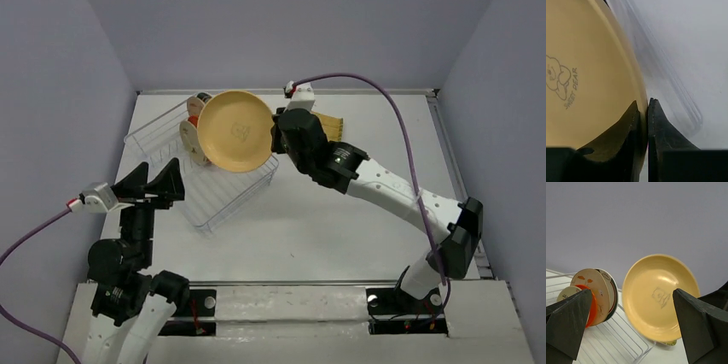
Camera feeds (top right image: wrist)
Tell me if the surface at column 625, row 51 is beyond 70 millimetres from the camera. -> Yes
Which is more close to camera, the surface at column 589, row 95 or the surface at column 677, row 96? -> The surface at column 589, row 95
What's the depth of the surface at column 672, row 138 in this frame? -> 88 millimetres
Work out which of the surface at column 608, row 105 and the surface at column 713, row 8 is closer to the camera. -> The surface at column 608, row 105
